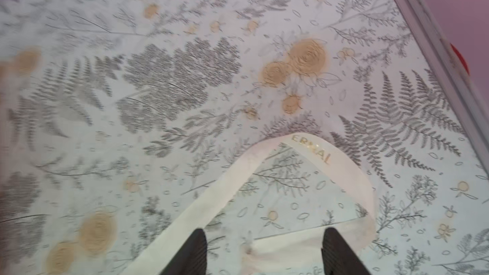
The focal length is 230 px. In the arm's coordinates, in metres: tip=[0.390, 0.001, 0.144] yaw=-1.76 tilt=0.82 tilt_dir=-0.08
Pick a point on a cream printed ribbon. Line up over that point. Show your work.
Cream printed ribbon: at (290, 250)
Where the gripper would land: (278, 219)
Gap right in the image ≈ 0.010 m
Gap up in the image ≈ -0.025 m
Image right, in the arm's axes = (cos(yaw), sin(yaw)) = (cos(-1.76), sin(-1.76)) = (-0.188, -0.982)
Image up, in the arm's axes = (-sin(yaw), cos(yaw)) = (0.982, -0.188)
Move = gap right × image right + gap up × image up = 0.010 × (-0.188, -0.982) + (-0.025) × (0.982, -0.188) = (-0.026, -0.005) m
Goal = tip + move = (0.390, 0.001) + (-0.026, -0.005) = (0.364, -0.004) m
Length of the move = √((-0.026)² + (-0.005)²) = 0.026 m
Lined up before moving (within 0.02 m)? 0.026 ≥ 0.02, so no
